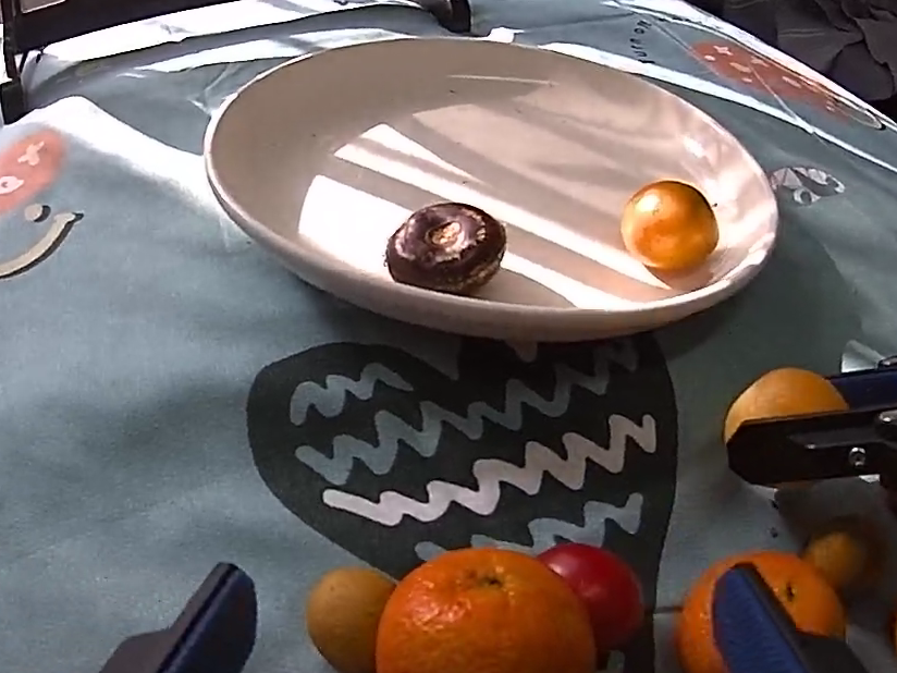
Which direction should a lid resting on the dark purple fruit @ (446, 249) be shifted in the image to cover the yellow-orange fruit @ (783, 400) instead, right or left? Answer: Right
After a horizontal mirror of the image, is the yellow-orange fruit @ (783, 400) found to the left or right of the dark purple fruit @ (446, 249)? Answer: Left
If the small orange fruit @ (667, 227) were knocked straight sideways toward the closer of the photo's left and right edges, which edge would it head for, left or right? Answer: Right
